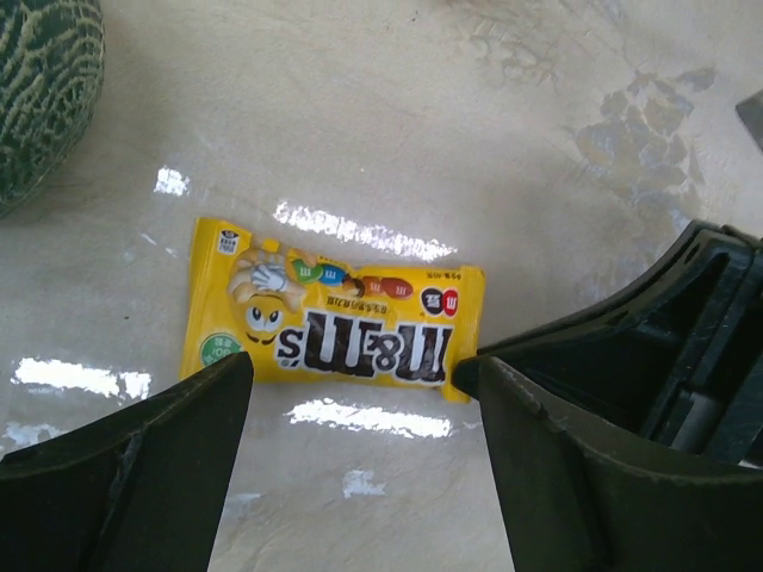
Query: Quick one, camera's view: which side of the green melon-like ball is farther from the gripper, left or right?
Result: Left
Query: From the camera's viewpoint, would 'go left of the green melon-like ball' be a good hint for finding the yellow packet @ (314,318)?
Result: No
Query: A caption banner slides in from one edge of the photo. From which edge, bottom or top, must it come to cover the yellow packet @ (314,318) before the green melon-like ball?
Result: Bottom
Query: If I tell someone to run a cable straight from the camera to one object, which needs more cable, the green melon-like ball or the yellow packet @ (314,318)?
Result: The yellow packet
